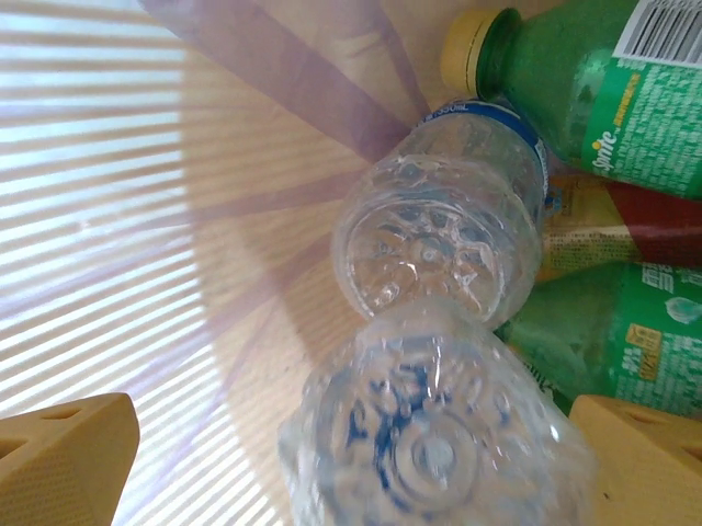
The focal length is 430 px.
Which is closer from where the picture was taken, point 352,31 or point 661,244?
point 352,31

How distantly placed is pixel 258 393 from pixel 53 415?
0.099 meters

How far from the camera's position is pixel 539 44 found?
13.7 centimetres

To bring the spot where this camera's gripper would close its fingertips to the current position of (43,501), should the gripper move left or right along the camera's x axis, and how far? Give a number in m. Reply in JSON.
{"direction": "left", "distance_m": 0.050}

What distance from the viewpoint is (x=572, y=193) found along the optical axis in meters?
0.196

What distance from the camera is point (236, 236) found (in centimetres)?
14.9

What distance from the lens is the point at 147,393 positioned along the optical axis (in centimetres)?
14.0

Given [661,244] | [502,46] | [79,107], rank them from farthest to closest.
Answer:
[661,244], [502,46], [79,107]

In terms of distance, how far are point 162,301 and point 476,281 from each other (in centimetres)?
9.6

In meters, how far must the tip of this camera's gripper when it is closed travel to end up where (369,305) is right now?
0.042

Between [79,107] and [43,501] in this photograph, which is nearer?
[43,501]

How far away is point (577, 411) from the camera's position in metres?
0.091

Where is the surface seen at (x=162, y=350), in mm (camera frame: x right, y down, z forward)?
(-61, 29, 141)

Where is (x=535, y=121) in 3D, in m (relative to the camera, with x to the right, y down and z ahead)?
(0.064, -0.048, 0.147)

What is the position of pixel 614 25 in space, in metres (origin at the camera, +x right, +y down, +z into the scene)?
(0.074, -0.065, 0.119)

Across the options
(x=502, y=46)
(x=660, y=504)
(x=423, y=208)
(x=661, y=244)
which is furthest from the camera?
(x=661, y=244)

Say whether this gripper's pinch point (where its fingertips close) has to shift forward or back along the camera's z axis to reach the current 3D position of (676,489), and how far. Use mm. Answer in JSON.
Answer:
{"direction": "back", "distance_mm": 29}

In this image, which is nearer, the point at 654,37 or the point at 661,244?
the point at 654,37

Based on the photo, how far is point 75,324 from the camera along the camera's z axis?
0.388 feet

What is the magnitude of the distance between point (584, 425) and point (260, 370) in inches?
4.73

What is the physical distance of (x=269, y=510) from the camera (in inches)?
6.78

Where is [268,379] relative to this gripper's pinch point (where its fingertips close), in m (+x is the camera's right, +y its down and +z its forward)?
(-0.034, 0.015, 0.083)

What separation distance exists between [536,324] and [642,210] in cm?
6.7

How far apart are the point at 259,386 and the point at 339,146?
0.331ft

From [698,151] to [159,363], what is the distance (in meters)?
0.170

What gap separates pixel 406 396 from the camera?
0.082 metres

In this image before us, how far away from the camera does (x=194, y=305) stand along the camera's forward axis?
14.6cm
